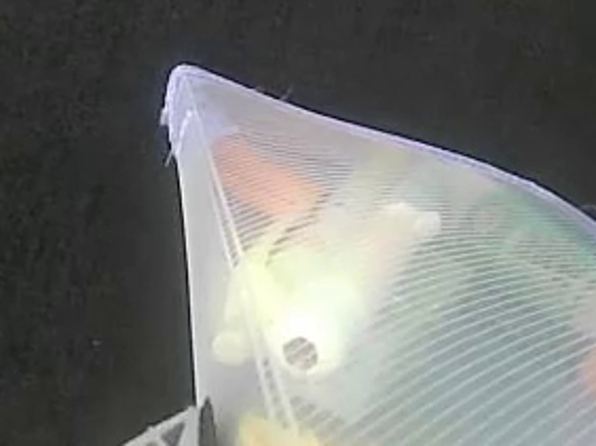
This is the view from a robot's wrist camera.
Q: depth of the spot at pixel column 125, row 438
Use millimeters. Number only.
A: 271
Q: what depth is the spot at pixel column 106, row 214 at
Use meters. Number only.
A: 0.272
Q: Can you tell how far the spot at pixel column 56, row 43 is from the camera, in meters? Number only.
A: 0.272
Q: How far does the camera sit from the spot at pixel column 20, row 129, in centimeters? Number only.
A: 27.0
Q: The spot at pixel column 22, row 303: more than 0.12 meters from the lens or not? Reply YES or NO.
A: YES.
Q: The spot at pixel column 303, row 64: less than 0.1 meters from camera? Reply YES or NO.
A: NO.
